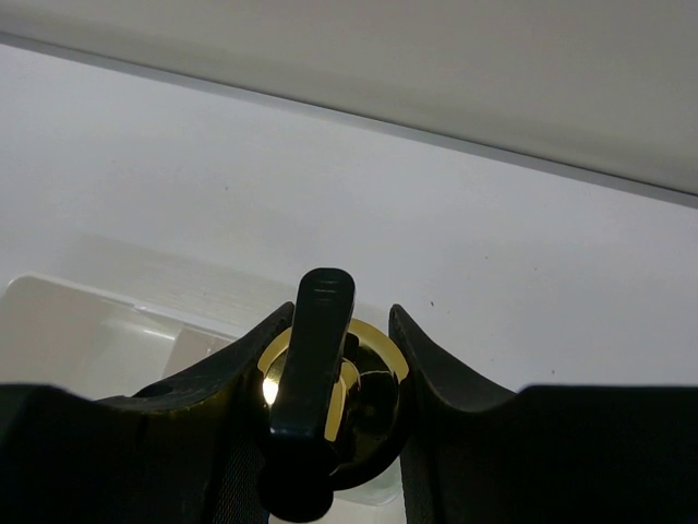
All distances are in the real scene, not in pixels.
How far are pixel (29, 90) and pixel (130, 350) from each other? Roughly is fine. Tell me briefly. About 332 mm apart.
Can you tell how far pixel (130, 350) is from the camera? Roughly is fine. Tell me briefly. 354 mm or so.
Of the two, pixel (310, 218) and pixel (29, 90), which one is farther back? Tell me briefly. pixel (29, 90)
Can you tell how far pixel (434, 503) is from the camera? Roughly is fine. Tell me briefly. Roughly 70 mm.
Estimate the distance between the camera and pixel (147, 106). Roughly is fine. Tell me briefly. Looks like 452 mm.
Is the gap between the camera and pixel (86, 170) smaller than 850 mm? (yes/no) Yes.
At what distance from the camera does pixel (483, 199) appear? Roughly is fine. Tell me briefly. Estimated at 400 mm.
